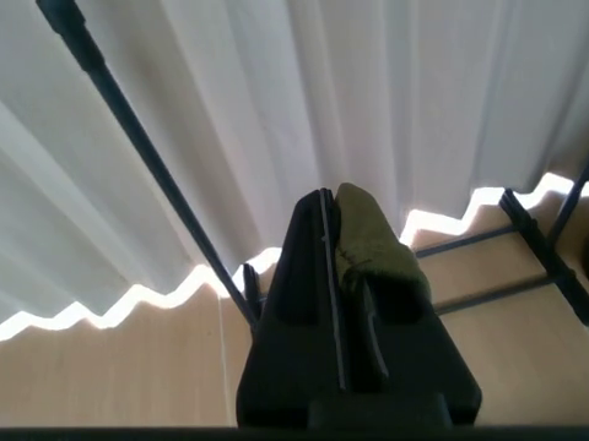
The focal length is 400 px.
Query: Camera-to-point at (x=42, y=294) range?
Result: 108.7 cm
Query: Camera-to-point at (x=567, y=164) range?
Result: 102.3 cm
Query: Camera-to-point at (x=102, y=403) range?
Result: 102.7 cm
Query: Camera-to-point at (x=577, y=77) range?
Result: 81.6 cm
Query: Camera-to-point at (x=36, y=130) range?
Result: 68.2 cm
